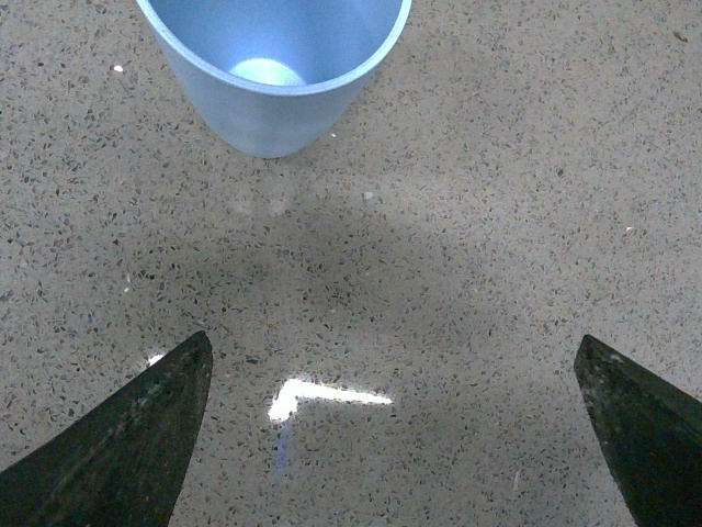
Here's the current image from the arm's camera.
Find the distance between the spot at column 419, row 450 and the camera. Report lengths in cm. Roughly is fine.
22 cm

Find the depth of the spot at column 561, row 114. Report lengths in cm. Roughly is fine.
26 cm

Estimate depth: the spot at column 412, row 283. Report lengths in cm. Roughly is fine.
23 cm

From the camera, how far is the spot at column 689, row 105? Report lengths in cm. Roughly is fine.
28 cm

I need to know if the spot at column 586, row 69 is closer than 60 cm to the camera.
yes

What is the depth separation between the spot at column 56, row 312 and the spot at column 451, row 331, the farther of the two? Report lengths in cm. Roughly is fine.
4 cm

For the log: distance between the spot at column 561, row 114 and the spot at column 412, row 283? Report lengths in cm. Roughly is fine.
14 cm

